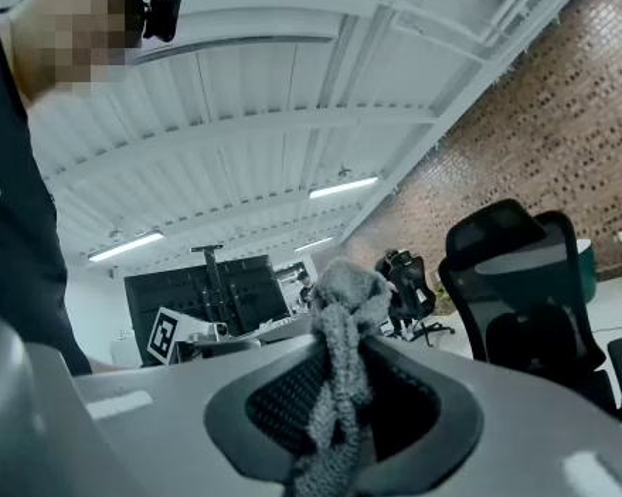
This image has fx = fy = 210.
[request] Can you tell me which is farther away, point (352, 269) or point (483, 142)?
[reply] point (483, 142)
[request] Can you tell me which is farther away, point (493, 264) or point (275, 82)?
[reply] point (275, 82)
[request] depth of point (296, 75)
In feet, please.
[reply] 5.3
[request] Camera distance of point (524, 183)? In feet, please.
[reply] 5.2
